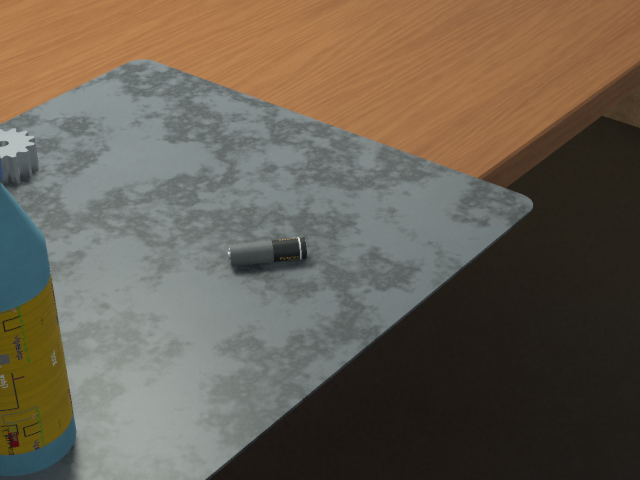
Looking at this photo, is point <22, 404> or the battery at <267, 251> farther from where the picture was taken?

Farther: the battery at <267, 251>

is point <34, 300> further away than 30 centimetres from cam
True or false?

True

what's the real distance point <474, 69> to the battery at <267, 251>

Estimated: 33.4 centimetres.

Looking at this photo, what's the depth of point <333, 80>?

That's 105.7 centimetres.

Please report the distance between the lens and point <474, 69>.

107.0 centimetres or so.

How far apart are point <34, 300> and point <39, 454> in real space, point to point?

The distance is about 9.5 centimetres.

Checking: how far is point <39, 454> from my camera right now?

The camera is 66.6 centimetres from point <39, 454>.

